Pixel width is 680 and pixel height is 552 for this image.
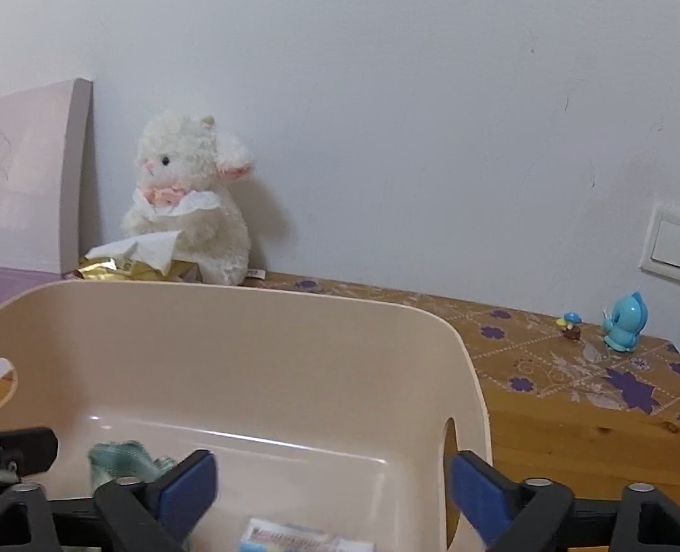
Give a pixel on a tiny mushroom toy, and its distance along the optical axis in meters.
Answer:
(570, 323), 0.501 meters

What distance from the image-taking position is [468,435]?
0.626ft

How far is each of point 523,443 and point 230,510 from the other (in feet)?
0.740

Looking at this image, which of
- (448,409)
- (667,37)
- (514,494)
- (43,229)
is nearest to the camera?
(514,494)

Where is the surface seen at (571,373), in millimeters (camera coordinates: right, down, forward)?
(235, 92, 433)

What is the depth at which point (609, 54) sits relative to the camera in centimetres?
43.6

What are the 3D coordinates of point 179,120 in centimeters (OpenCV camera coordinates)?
(-18.0, -18.2, 50.0)

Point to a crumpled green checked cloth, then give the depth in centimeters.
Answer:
(122, 459), 21.0 centimeters

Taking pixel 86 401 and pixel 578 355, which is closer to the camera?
pixel 86 401

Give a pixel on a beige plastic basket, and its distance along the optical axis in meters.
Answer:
[230, 335], 0.295 meters

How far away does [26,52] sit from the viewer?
1.974 feet

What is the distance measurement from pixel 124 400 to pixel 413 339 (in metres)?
0.218

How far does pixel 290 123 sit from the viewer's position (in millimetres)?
561

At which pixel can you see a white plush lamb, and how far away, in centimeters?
(192, 204), 49.5 centimeters

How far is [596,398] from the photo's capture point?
0.393 m

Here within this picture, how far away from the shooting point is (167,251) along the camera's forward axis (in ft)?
1.439

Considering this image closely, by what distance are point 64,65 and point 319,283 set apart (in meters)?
0.535

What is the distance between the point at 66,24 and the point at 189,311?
1.993ft

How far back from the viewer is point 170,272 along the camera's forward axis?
1.485 ft

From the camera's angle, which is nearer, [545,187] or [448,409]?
[448,409]

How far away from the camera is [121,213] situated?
2.170 feet

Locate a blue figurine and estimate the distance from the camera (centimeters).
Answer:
(620,326), 47.5 centimeters
